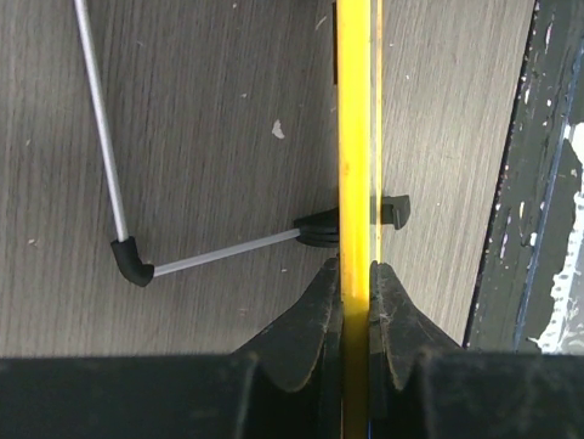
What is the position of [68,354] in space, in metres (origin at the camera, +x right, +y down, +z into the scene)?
(-0.107, 0.065, 0.272)

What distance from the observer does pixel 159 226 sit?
0.278 meters

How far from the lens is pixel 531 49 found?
14.69 inches

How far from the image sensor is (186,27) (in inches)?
10.28

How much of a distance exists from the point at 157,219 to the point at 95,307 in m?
0.051

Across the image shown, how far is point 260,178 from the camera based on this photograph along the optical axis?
0.975 feet

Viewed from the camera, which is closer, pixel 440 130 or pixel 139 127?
pixel 139 127

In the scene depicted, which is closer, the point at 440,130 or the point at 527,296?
the point at 440,130

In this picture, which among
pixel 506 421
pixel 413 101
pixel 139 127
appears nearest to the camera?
pixel 506 421

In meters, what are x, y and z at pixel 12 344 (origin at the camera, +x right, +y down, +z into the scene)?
(-0.126, 0.057, 0.259)

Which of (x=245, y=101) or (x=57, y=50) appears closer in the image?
(x=57, y=50)

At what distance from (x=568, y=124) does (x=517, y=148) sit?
64mm

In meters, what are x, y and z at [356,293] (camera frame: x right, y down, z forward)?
(0.013, 0.015, 0.104)

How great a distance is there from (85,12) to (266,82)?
3.57 inches

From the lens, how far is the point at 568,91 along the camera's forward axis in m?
0.402

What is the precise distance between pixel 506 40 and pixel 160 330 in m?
0.302

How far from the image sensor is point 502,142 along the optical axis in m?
0.382

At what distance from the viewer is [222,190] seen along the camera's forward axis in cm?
28.8

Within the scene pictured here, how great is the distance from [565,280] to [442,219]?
17.6 centimetres

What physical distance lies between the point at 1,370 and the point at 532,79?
1.367ft

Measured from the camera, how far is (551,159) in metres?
0.411

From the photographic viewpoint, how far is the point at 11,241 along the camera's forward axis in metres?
0.249

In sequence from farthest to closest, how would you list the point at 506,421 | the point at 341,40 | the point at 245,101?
1. the point at 245,101
2. the point at 341,40
3. the point at 506,421
